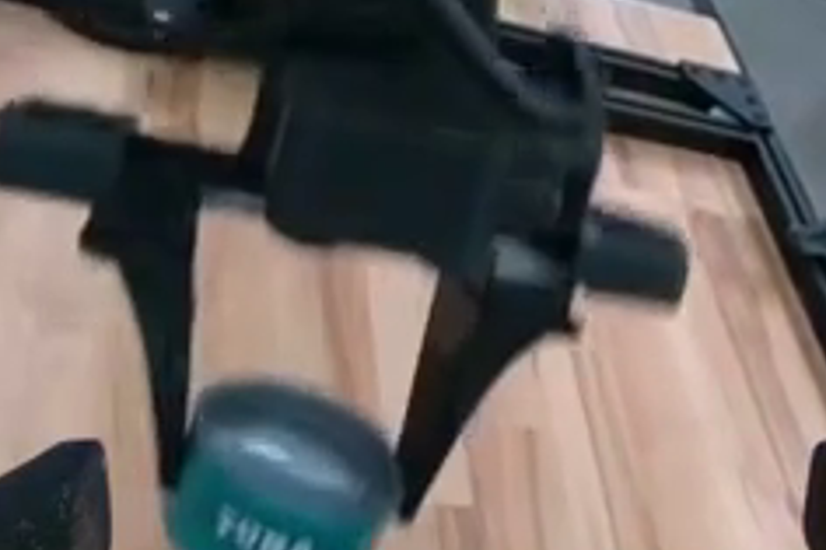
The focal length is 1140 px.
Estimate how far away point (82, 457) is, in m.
0.101
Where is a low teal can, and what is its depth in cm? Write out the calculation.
Pixel: (288, 485)
Edges: (186, 462), (382, 528)
Size in pixels = √((382 − 186)² + (528 − 462)²) = 207 px
True size ≈ 5.6 cm
Depth = focal length × true size ÷ size in pixels = 1140 × 5.6 ÷ 207 = 30.8 cm
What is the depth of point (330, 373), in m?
0.559
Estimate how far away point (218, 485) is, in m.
0.301
